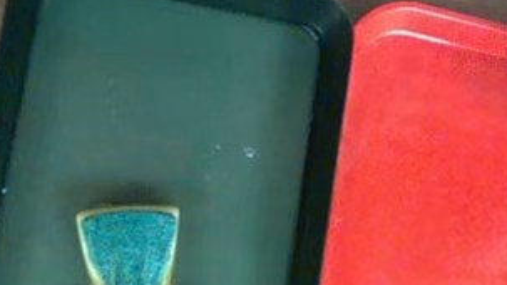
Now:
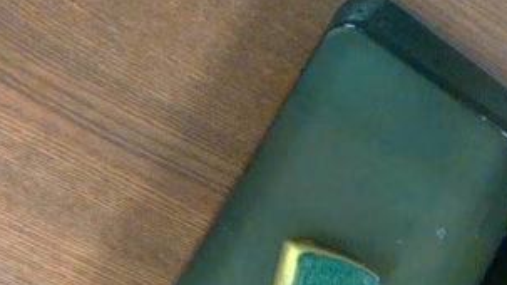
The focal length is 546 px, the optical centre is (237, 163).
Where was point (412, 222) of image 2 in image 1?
[210, 143]
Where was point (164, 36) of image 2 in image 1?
out of view
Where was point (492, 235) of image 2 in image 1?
[301, 123]
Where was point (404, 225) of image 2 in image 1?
[202, 149]
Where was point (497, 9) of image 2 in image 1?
out of view
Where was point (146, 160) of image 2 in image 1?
out of view
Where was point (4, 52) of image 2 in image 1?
out of view
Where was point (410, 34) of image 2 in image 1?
out of view
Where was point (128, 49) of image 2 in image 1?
out of view
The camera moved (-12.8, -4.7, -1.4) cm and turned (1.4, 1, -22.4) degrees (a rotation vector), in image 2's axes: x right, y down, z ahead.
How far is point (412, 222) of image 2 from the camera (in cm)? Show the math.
Match in image 1: (210, 143)
Lens distortion: small
With the camera's turn undone = (210, 143) rotated by (-1.4, -1, 22.4) degrees = (208, 145)
Parallax in x = 208 - 412 = -204 px
Pixels from centre = 208 - 237 = -29 px
Depth = (focal length * move right - pixels from centre * move ahead) / parallax = (546 * (-12.8) - (-29) * (-1.4)) / (-204) = (-6988.8 - 40.6) / (-204) = -7029.4 / (-204) = 34.5 cm
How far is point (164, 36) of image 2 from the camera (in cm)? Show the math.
Match in image 1: out of view, so can't triangulate
Depth by eye ≈ 31.4 cm
